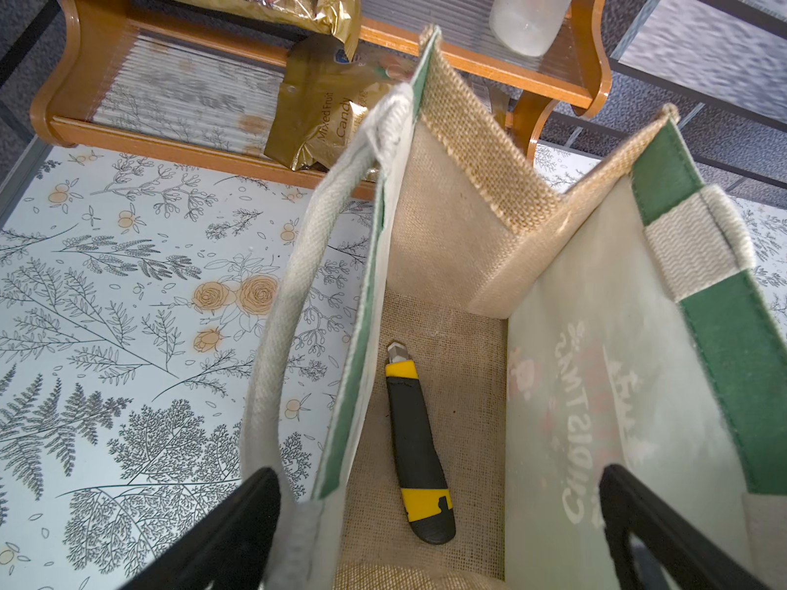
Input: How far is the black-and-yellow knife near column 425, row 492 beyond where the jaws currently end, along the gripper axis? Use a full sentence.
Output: The axial distance from the jaws to the black-and-yellow knife near column 425, row 492 is 11.0 cm.
